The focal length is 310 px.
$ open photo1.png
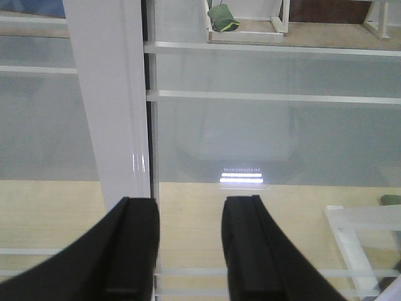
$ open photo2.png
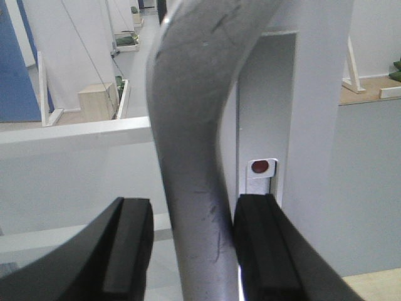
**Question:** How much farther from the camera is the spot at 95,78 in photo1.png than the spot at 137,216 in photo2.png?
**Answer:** 26.4 centimetres

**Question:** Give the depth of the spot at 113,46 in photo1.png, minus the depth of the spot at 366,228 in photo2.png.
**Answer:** -104.3 centimetres

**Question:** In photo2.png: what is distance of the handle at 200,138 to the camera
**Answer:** around 8.6 centimetres

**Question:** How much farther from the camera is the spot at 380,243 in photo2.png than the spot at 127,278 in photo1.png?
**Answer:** 123.5 centimetres

